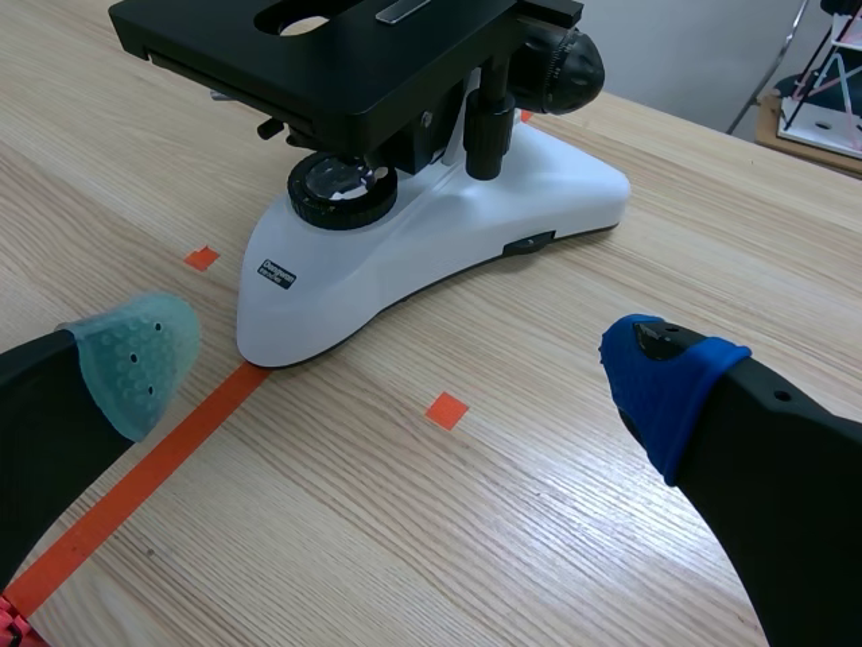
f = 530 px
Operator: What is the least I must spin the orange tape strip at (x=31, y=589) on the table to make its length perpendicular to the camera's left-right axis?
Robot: 32°.
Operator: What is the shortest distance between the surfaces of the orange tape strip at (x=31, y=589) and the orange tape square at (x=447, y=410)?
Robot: 10.1 cm.
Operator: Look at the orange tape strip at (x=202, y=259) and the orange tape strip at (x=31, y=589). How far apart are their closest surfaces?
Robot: 9.2 cm.
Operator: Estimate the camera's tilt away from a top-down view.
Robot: 37°.
